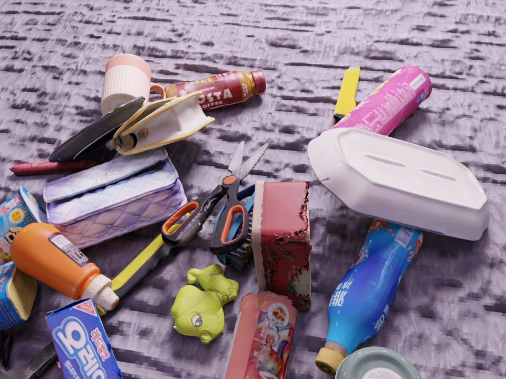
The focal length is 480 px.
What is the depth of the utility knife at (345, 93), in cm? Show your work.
Edges: (352, 66), (337, 121)
Actual span across the line of sight ≈ 9.9 cm
Span in pixels = √((352 - 337)² + (121 - 66)²) = 57 px
Distance from the camera = focal length · actual span / span in pixels = 480 · 9.9 / 57 = 83.4 cm
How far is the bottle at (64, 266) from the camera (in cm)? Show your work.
Edges: (11, 243), (118, 301)
Actual span across the line of sight ≈ 15.1 cm
Span in pixels = √((118 - 11)² + (301 - 243)²) = 122 px
Distance from the camera = focal length · actual span / span in pixels = 480 · 15.1 / 122 = 59.4 cm
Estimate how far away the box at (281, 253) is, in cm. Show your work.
Edges: (301, 180), (299, 309)
Actual span across the line of sight ≈ 15.0 cm
Span in pixels = √((301 - 299)² + (309 - 180)²) = 129 px
Distance from the camera = focal length · actual span / span in pixels = 480 · 15.0 / 129 = 55.8 cm
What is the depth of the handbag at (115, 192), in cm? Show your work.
Edges: (47, 221), (178, 175)
Actual span across the line of sight ≈ 20.1 cm
Span in pixels = √((178 - 47)² + (221 - 175)²) = 139 px
Distance from the camera = focal length · actual span / span in pixels = 480 · 20.1 / 139 = 69.4 cm
